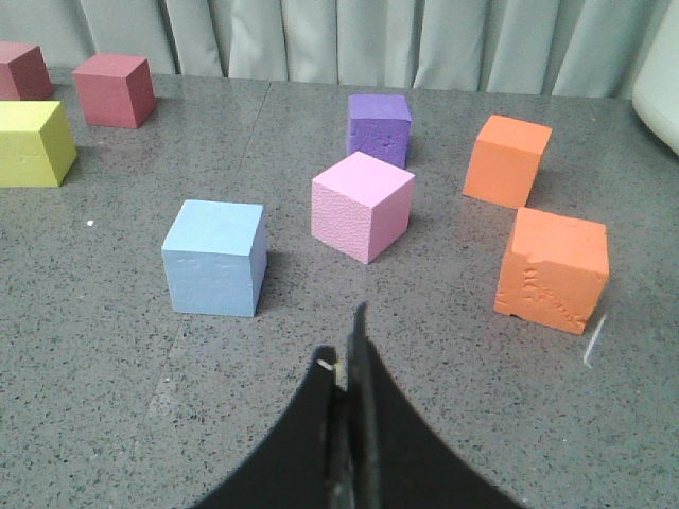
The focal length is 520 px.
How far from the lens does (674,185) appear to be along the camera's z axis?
54.2cm

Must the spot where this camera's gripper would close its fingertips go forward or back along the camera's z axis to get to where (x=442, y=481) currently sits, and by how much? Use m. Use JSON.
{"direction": "back", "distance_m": 0.051}

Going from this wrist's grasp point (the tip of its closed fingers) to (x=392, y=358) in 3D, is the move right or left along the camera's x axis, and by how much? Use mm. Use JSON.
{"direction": "right", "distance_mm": 35}

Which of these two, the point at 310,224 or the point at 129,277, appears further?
the point at 310,224

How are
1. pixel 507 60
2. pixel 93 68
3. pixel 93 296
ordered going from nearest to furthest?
pixel 93 296, pixel 93 68, pixel 507 60

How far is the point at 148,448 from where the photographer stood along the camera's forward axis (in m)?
0.299

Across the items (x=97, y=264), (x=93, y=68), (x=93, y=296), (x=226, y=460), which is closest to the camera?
(x=226, y=460)

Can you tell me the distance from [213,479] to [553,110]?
0.595 m

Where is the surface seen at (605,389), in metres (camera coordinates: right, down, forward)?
(0.175, 0.096, 0.342)

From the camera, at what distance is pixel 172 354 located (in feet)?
1.152

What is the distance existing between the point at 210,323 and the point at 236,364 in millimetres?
42

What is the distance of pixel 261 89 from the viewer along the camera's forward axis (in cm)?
69.1

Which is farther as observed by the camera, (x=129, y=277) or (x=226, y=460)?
(x=129, y=277)

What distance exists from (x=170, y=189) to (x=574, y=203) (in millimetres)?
391

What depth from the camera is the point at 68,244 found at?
43.4 centimetres

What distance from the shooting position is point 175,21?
0.673 meters

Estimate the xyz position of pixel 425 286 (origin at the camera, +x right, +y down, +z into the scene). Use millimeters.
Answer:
(71, 35, 411)

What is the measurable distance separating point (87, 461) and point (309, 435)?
0.881ft

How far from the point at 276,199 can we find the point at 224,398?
22.0 centimetres

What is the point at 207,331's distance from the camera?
1.208ft

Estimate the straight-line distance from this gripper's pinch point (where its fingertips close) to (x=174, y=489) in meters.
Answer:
0.213

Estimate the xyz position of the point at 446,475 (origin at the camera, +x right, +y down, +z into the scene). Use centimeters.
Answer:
(1.4, 3.0, 6.7)

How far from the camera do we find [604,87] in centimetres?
70.6

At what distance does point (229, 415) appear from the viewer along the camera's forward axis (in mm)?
317

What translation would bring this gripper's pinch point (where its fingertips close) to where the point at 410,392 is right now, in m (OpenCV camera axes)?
(0.044, 0.064, 0.218)

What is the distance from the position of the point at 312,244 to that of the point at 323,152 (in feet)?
0.522

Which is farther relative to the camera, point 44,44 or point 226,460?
point 44,44
